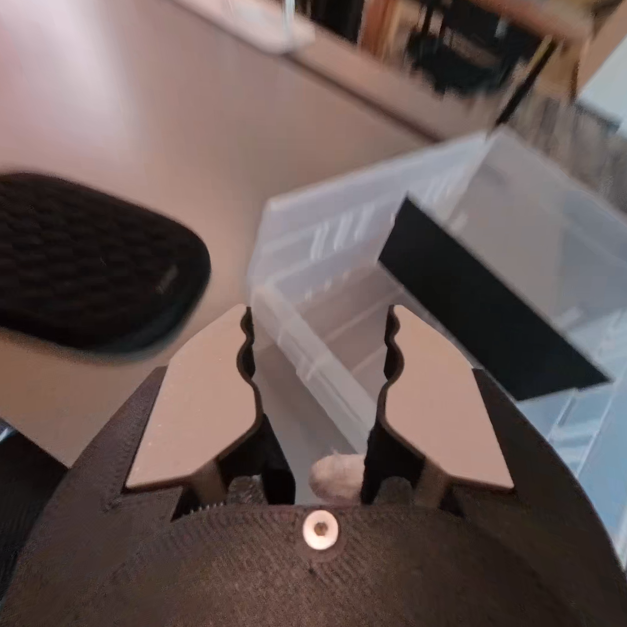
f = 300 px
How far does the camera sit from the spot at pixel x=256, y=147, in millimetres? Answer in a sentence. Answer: The spot at pixel x=256, y=147 is at a depth of 364 millimetres.
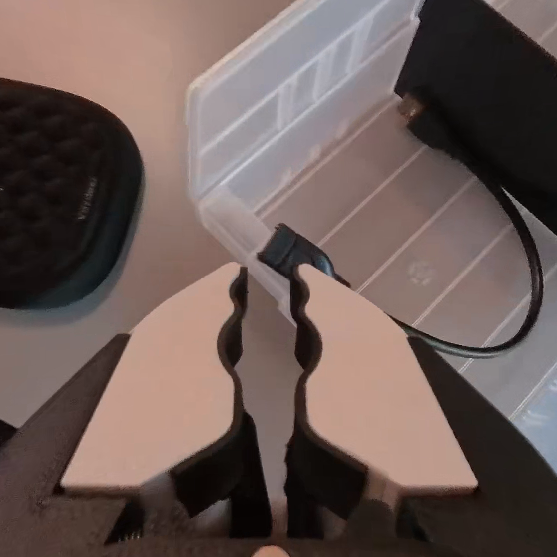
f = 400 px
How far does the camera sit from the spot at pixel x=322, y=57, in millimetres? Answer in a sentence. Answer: The spot at pixel x=322, y=57 is at a depth of 175 millimetres.
